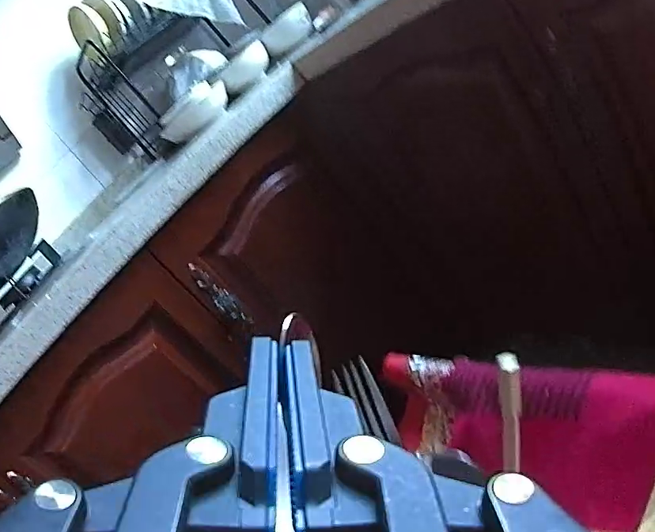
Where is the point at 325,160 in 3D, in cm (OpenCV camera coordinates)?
(-0.2, -18.2, 82.7)

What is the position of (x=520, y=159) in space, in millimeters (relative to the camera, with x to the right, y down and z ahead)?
(283, -148, 650)

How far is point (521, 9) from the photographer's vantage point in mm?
478

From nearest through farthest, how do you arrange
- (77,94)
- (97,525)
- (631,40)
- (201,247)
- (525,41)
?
(97,525), (631,40), (525,41), (201,247), (77,94)

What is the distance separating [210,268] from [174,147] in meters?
0.448

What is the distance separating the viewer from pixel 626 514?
229 millimetres

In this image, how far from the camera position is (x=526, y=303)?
0.870 meters

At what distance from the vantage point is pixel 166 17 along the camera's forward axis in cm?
98.9

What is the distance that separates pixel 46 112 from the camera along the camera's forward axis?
3.336 feet

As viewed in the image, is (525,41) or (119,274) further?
(119,274)

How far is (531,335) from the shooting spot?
932mm

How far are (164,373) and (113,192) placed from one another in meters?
0.627

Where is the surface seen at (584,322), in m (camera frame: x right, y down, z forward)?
(0.477, 0.110, 0.806)

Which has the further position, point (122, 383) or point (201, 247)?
point (201, 247)

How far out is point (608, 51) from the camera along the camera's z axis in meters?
0.450

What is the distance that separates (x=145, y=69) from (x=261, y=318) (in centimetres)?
82.8

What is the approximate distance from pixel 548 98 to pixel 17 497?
2.948 ft

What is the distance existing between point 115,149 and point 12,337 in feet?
2.421

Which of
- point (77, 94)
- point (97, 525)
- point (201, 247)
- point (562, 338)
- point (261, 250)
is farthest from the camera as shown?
point (77, 94)

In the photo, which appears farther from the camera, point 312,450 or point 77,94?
point 77,94

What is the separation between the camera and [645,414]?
240mm

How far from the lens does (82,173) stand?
108.1 centimetres

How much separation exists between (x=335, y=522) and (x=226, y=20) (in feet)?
3.866
